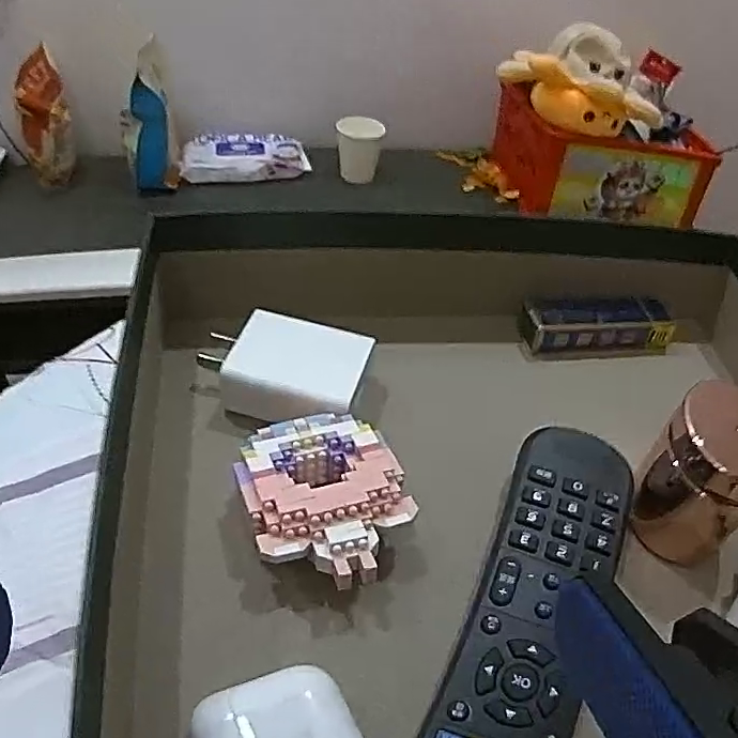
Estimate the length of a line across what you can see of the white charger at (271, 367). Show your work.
Real span ≈ 5.1 cm
Opposite edges: (223, 355), (357, 389)
Span in the image = √((357 - 223)² + (389 - 355)²) = 138 px
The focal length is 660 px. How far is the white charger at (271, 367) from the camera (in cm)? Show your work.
Depth = focal length × real span / span in the image = 660 × 5.1 / 138 = 24.4 cm
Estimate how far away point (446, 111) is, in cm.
103.6
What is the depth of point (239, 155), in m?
0.982
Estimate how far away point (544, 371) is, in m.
0.274
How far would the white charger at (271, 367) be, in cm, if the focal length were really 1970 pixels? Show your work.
Depth = focal length × real span / span in the image = 1970 × 5.1 / 138 = 72.8 cm
